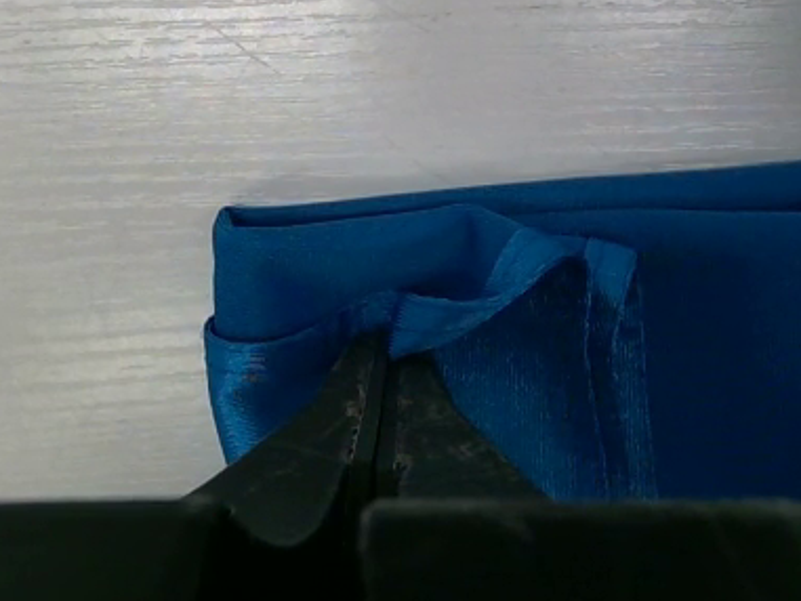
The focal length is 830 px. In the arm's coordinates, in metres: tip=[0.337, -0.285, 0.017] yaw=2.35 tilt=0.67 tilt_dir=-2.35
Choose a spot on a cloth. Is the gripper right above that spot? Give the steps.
Cloth: pixel (728, 330)
Spot straight below the gripper: (393, 344)
Offset right in the image ≈ 0.060 m
Offset up in the image ≈ 0.004 m
Image right, in the arm's axes = (cos(yaw), sin(yaw)) = (cos(2.35), sin(2.35)) = (-0.703, 0.711)
Image up, in the arm's axes = (-sin(yaw), cos(yaw)) = (-0.711, -0.703)
Move = offset right × image right + offset up × image up = 0.060 × (-0.703, 0.711) + 0.004 × (-0.711, -0.703) = (-0.045, 0.040) m
New position = tip + move = (0.337, -0.285) + (-0.045, 0.040) = (0.292, -0.245) m
Length of the move = √((-0.045)² + 0.040²) = 0.060 m
Lined up (within 0.02 m)? 0.060 ≥ 0.02, so no
